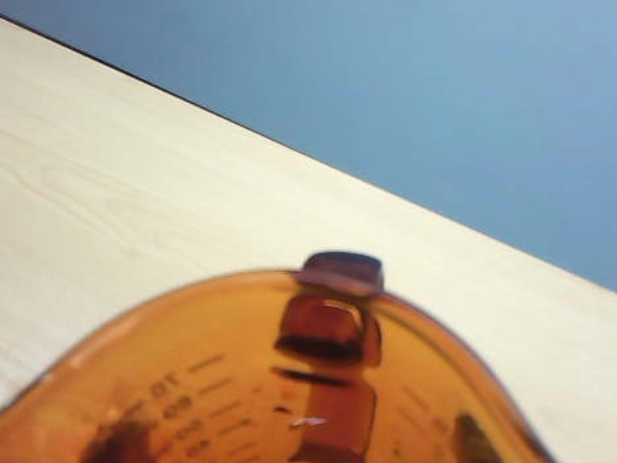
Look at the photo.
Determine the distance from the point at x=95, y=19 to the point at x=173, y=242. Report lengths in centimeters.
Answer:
roughly 32.6 cm
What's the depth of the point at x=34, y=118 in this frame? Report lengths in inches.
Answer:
roughly 22.6 in
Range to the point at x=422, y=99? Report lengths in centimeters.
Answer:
roughly 54.6 cm
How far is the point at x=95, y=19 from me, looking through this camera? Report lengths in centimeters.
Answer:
roughly 66.5 cm
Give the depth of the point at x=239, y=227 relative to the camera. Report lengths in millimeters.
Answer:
roughly 514 mm
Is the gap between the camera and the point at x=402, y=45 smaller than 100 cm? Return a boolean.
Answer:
true
